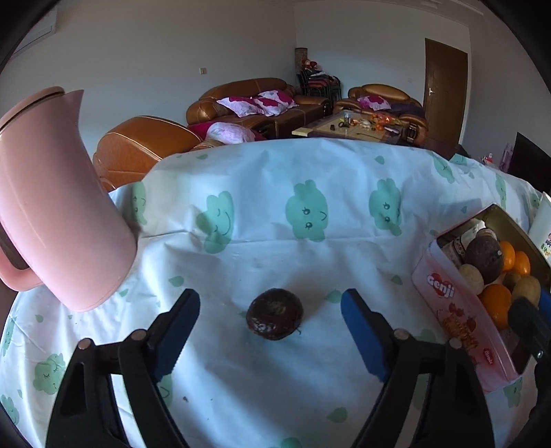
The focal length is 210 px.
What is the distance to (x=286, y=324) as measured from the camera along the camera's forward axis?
0.418 feet

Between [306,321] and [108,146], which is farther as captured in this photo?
[108,146]

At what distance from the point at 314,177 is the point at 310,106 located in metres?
3.075

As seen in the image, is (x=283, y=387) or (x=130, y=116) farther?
(x=130, y=116)

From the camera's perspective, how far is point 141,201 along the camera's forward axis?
22.4 cm

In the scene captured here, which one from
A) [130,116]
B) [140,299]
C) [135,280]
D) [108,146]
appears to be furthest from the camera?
[130,116]

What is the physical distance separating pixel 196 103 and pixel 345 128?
5.569 feet

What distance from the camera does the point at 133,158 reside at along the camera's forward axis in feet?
2.890

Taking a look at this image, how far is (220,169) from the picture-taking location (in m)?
0.219

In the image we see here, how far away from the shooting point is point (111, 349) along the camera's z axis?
5.6cm

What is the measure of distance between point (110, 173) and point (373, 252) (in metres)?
1.590

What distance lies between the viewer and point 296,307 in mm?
134

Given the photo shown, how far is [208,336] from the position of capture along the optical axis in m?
0.135

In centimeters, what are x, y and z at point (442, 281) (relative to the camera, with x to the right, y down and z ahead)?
(13.4, 3.6, 11.9)

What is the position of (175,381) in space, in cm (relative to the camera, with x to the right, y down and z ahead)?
(-6.7, 10.4, 11.2)

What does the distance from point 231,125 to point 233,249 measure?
1180 mm

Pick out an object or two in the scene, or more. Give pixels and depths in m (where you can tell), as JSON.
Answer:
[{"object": "dark brown round fruit", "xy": [274, 319], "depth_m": 0.127}, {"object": "tall pink jug", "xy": [59, 207]}, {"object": "tin", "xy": [437, 279], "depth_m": 0.125}]

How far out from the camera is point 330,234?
0.210 meters
